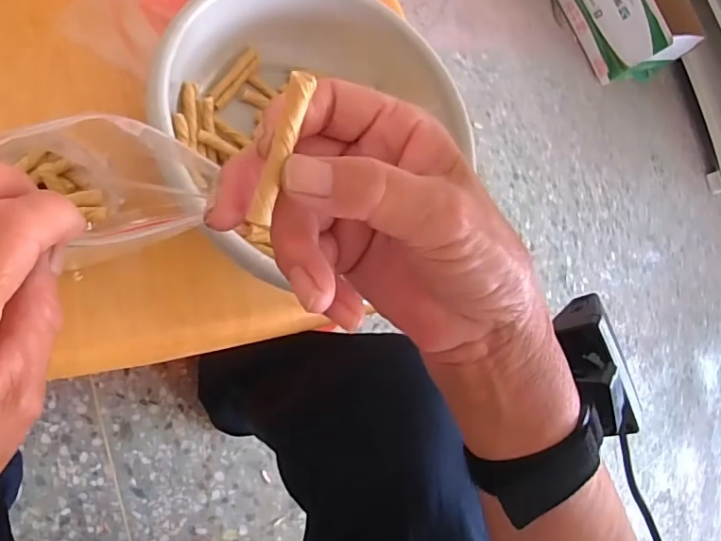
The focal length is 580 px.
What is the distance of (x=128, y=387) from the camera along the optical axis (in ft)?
2.172

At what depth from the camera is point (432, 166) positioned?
0.639ft

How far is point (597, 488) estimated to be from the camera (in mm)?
242

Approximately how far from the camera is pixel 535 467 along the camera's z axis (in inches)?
9.08

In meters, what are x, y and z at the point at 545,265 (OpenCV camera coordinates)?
(0.344, -0.008, 1.031)

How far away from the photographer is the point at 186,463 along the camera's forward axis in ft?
2.238

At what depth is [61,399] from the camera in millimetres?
622

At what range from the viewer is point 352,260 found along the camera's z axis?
0.707 feet

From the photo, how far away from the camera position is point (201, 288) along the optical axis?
0.312 metres

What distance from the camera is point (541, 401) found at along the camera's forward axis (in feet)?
0.716
